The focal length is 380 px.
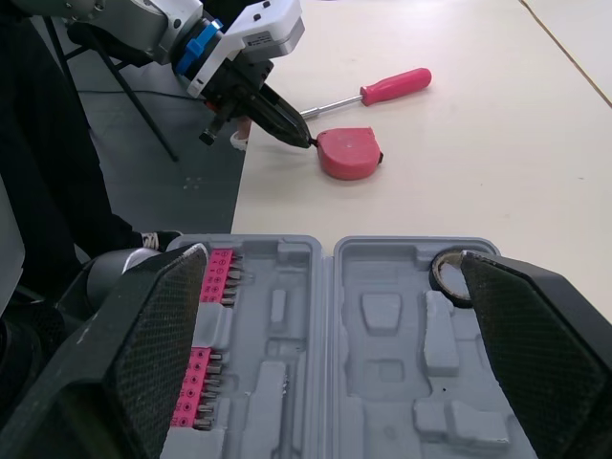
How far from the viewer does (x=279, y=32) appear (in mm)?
269

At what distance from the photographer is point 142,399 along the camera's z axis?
0.06 metres

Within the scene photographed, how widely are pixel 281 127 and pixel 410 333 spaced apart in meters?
0.20

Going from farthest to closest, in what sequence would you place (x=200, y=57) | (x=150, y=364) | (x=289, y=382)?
1. (x=200, y=57)
2. (x=289, y=382)
3. (x=150, y=364)

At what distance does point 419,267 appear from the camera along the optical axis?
27.6 centimetres

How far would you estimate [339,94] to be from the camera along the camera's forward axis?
17.64 inches

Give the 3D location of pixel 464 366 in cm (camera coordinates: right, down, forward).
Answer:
(9.9, 8.5, 23.2)

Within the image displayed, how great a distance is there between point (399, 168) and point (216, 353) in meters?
0.24

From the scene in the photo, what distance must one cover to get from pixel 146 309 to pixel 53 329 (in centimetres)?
29.4

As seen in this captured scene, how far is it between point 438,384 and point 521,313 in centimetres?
17.5

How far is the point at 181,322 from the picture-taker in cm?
8.1

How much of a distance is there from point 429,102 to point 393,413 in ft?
1.12

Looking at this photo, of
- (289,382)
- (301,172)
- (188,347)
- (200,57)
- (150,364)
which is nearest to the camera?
(150,364)

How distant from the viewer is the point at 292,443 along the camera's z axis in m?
0.20

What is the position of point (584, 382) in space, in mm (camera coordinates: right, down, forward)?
(44, 24, 58)

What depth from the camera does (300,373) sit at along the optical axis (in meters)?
0.23

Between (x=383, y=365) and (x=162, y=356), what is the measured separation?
193mm

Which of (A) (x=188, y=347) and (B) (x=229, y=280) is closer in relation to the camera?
(A) (x=188, y=347)

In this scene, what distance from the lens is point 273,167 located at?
0.37 meters

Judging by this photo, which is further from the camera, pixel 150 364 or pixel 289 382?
pixel 289 382

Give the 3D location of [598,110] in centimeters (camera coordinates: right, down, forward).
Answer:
(32.5, -13.4, 41.1)

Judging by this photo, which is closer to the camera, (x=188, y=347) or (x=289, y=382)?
(x=188, y=347)

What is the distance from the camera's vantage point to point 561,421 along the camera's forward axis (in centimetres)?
6.3
